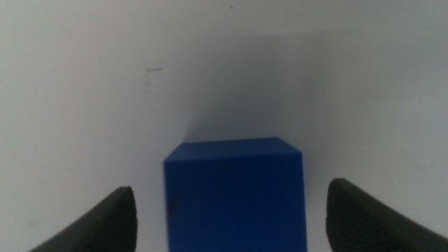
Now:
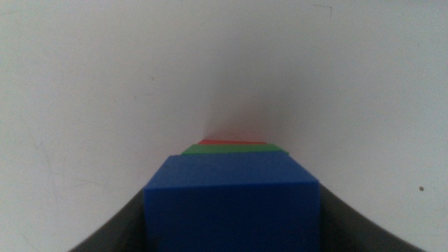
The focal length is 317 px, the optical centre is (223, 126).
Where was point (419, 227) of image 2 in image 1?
out of view
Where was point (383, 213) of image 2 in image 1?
out of view
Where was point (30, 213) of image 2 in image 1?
out of view
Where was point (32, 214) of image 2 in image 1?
out of view
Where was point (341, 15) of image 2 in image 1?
out of view
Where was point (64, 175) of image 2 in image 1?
out of view
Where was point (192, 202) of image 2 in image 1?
moved
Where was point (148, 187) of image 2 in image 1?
on the gripper
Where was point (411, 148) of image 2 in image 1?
out of view
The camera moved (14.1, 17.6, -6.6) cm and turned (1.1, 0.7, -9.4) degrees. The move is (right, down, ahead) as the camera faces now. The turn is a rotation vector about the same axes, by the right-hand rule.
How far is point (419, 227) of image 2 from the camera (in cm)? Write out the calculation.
In image 1: out of view, so can't triangulate
Estimated depth ≈ 24.8 cm
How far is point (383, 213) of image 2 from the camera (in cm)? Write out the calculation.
In image 1: out of view, so can't triangulate
Estimated depth ≈ 24.8 cm
